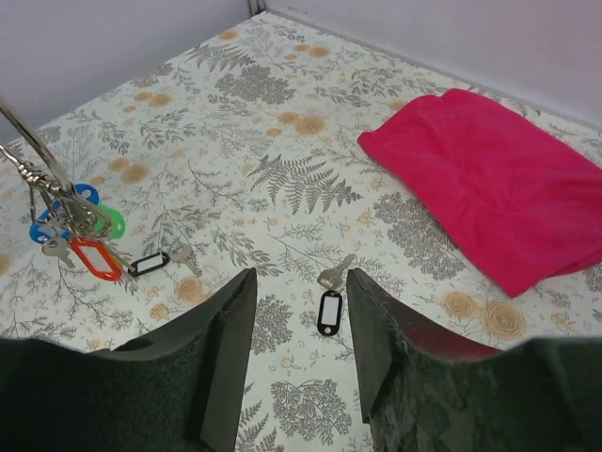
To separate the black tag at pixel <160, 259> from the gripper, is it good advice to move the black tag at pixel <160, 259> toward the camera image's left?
yes
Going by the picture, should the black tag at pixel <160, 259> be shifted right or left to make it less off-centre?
right
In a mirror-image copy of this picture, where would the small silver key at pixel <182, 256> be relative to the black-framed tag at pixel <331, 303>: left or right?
right
